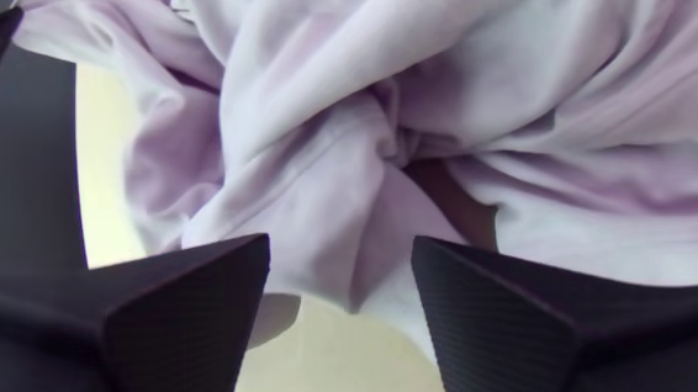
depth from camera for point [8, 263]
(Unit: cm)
109.6cm
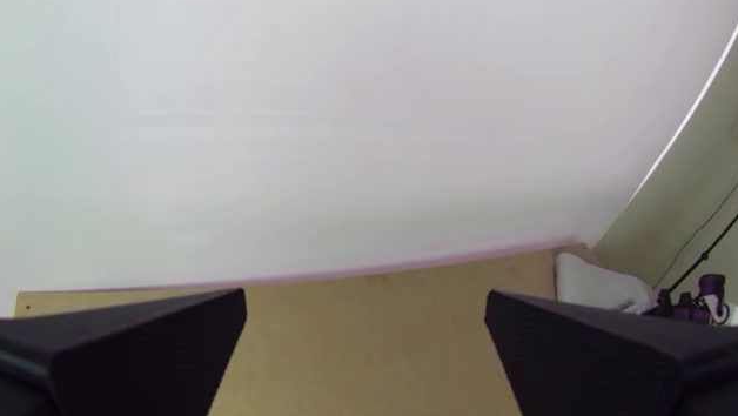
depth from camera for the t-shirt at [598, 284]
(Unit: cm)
80.1cm
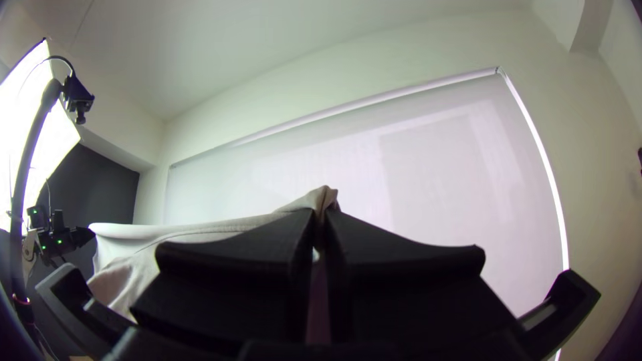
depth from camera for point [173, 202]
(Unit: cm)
108.9cm
